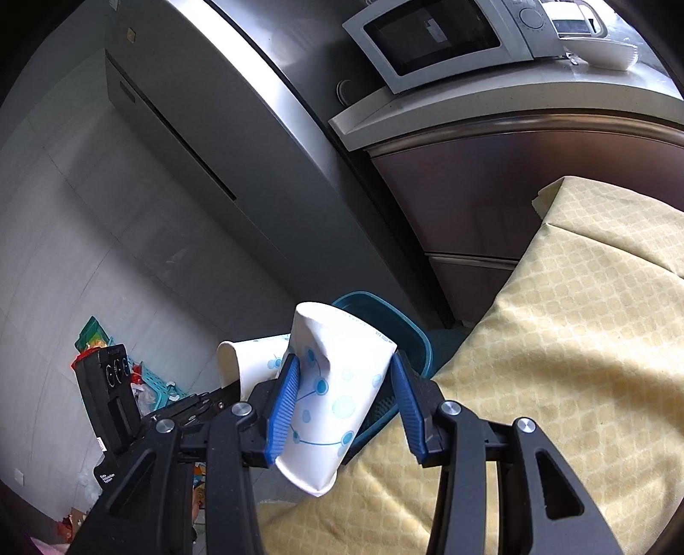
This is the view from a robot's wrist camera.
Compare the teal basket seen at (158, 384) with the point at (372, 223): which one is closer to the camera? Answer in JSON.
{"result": "point at (372, 223)"}
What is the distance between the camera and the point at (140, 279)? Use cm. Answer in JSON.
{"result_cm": 95.4}
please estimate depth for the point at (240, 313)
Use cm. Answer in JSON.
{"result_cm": 131.7}
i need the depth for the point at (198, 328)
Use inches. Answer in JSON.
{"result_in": 46.2}
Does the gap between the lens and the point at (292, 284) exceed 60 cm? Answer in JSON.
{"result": true}
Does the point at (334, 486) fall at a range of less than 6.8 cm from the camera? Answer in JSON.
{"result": false}
